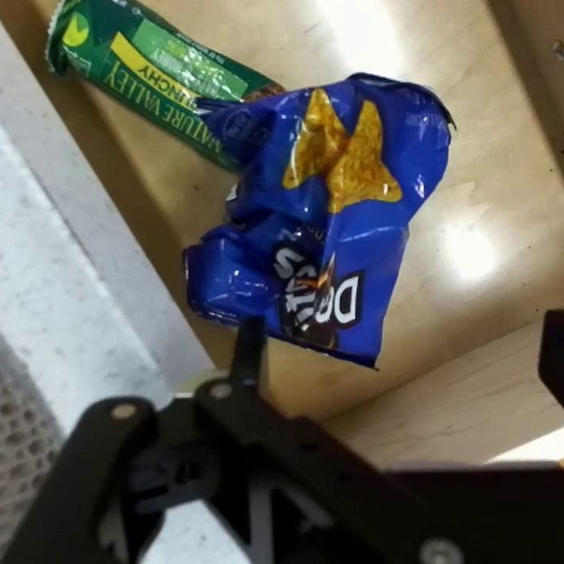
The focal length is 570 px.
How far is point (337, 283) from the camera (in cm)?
20.9
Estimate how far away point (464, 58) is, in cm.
27.1
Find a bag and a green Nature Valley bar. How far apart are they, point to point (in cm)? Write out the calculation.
Bag: pixel (341, 211), depth ≈ 20.2 cm
Green Nature Valley bar: pixel (144, 70), depth ≈ 26.6 cm
Difference in the image plane ≈ 11.3 cm
Depth difference = 26.6 - 20.2 = 6.4 cm
Straight-line distance = sqrt(difference in the image plane^2 + depth difference^2) = sqrt(11.3^2 + 6.4^2) = 13.0 cm
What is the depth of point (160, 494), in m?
0.12
